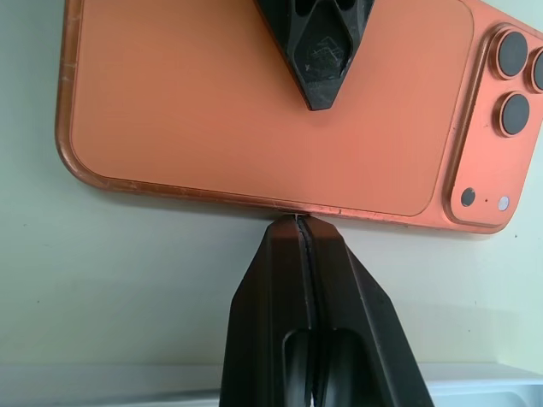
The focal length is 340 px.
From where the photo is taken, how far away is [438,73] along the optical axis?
4.12 inches

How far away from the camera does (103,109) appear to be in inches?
2.86

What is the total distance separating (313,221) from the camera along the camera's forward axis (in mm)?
86

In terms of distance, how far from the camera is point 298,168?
9.1cm

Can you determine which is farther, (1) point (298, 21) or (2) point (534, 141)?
(2) point (534, 141)

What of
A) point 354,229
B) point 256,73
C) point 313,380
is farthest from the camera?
point 354,229

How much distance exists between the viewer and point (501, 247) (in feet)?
0.48

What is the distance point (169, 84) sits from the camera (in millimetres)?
78

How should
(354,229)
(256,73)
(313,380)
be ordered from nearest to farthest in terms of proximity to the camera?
(313,380) → (256,73) → (354,229)

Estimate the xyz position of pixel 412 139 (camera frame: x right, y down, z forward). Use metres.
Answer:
(0.044, -0.020, 0.105)

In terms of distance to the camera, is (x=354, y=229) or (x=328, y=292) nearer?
(x=328, y=292)

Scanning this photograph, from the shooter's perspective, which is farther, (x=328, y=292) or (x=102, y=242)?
(x=102, y=242)

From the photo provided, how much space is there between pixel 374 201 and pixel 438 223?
0.03 meters

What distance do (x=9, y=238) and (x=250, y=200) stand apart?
5.8cm

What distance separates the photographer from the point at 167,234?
9.1 cm

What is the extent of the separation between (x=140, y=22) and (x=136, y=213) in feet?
0.15

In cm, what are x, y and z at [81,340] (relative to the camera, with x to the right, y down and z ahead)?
(-4.7, 3.4, 8.2)

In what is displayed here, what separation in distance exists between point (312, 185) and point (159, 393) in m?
0.06

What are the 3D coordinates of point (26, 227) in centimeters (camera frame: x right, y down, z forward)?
(-5.8, 0.6, 7.9)

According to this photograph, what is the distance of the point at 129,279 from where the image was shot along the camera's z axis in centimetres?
8.7

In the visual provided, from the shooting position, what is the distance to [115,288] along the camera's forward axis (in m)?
0.09

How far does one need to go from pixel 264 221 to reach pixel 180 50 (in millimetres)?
49
